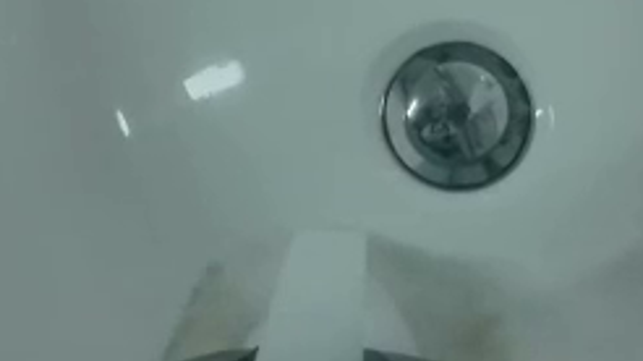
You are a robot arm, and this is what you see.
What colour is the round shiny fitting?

Silver with dark grey

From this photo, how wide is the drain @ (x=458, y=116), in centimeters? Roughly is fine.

Close to 7 cm.

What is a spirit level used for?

It is used to check whether a surface is level or upright.

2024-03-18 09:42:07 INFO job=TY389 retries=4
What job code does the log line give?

TY389

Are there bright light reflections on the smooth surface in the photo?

Yes, there are bright reflections on the surface.

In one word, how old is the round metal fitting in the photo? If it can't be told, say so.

Unknown

